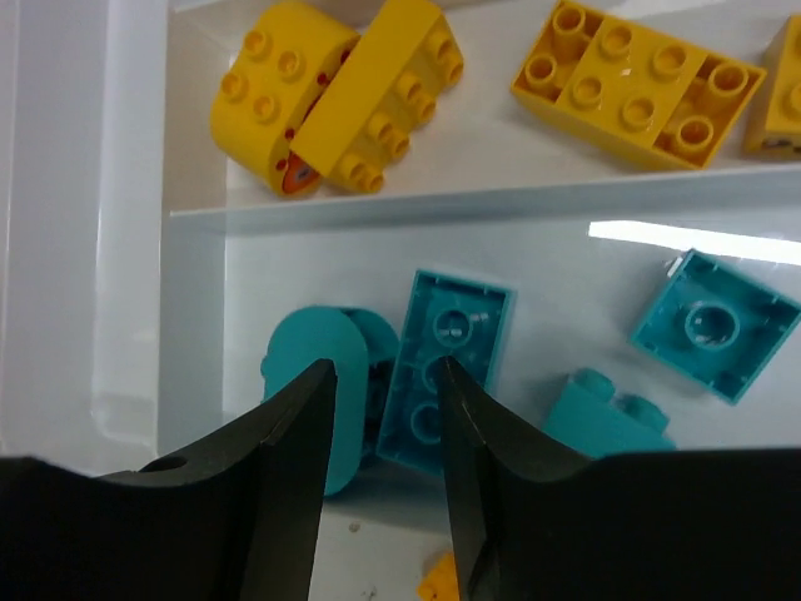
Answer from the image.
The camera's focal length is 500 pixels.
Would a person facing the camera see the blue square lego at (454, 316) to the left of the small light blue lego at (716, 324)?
No
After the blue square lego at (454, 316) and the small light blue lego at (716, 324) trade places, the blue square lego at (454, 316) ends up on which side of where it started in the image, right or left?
Right
